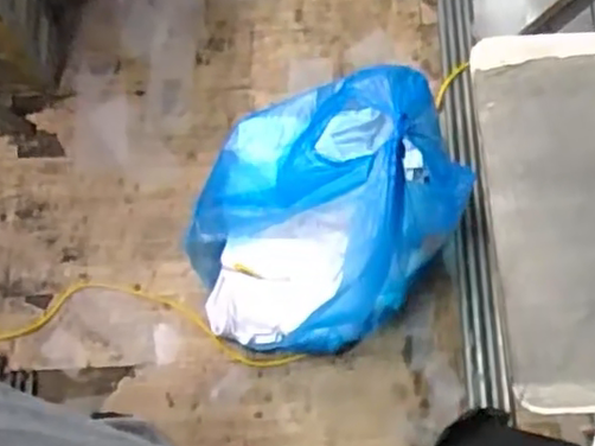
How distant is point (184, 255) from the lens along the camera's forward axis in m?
1.564

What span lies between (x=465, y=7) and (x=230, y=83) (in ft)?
1.913

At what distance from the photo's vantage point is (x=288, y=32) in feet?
5.756

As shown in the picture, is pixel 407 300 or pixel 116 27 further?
pixel 116 27

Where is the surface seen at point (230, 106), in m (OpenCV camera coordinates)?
(-0.153, -0.268, 1.690)

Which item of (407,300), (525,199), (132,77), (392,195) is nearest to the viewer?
(525,199)

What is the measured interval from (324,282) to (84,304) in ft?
1.622

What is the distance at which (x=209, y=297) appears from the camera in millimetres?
1507

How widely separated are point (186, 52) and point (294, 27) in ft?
0.862

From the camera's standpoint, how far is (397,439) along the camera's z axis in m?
1.435

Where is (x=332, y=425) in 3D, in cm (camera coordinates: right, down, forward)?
(7.0, 40.0, 145.8)

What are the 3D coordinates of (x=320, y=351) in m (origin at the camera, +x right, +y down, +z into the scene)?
(0.046, 0.256, 1.467)

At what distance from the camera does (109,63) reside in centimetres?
167.8

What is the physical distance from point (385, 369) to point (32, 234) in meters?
0.790

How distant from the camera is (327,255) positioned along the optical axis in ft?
4.760

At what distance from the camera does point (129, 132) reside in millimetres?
1657

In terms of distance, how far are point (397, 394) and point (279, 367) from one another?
0.244m

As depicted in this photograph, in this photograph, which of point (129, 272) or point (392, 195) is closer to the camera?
point (392, 195)

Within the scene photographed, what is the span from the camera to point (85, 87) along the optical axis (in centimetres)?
166.5

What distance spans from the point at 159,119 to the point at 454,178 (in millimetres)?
720

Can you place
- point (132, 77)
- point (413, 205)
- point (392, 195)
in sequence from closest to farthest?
point (392, 195) < point (413, 205) < point (132, 77)

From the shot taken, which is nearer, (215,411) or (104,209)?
(215,411)
